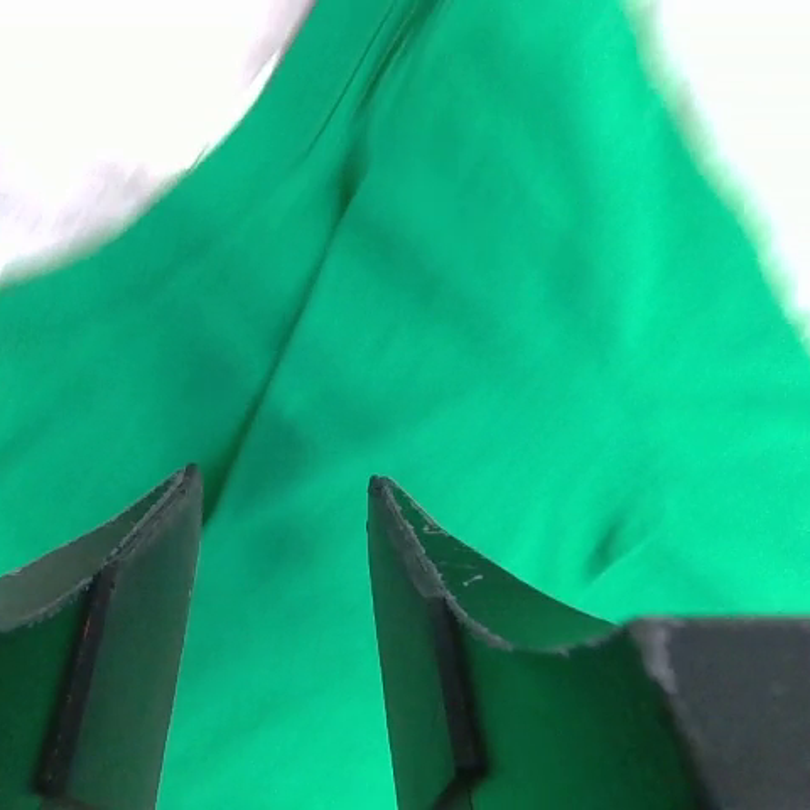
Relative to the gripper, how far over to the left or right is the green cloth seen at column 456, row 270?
Right: 5.3 cm
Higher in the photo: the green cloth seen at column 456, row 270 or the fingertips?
The green cloth seen at column 456, row 270
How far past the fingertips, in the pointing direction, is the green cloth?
9.3 cm
